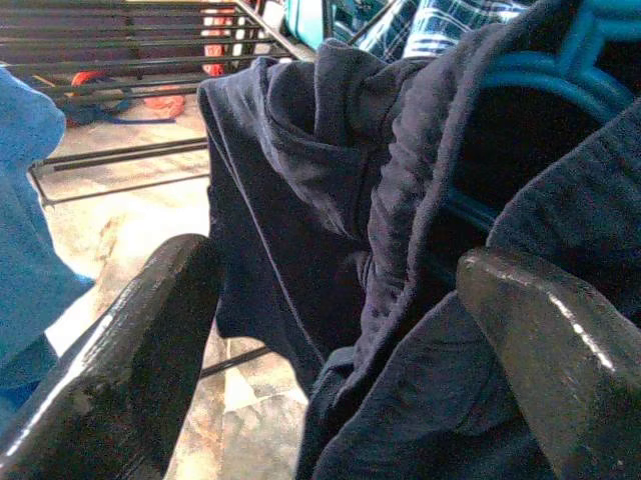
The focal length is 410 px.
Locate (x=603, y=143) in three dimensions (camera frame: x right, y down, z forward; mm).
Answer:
(62, -22, 88)

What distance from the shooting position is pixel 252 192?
205mm

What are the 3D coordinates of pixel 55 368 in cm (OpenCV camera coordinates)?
(-3.8, 1.8, 5.8)

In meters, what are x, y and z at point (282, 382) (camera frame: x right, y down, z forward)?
(-0.082, 0.299, 0.851)

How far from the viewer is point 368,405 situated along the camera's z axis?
0.133 meters

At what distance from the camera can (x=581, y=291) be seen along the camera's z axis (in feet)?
0.221

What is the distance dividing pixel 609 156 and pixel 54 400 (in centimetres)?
11.3

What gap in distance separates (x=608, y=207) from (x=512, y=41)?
0.046m

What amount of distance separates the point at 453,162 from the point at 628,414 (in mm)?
64

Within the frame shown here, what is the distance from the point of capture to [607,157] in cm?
8.9

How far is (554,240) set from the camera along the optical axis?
98 mm

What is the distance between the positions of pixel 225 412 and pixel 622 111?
84.1cm

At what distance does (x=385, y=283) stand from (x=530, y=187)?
0.056 metres

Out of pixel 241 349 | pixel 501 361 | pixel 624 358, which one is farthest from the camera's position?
pixel 241 349

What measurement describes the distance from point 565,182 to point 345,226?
0.087 meters

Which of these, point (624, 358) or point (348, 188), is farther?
point (348, 188)

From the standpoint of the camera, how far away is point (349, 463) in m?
0.149

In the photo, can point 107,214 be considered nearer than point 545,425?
No

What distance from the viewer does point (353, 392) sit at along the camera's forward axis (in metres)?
0.142

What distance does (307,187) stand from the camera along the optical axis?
0.167 metres

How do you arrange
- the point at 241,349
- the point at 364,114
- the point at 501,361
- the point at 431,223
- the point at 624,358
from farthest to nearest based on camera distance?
the point at 241,349 > the point at 364,114 > the point at 431,223 > the point at 501,361 > the point at 624,358

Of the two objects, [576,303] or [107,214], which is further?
[107,214]

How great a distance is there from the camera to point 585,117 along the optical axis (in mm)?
104
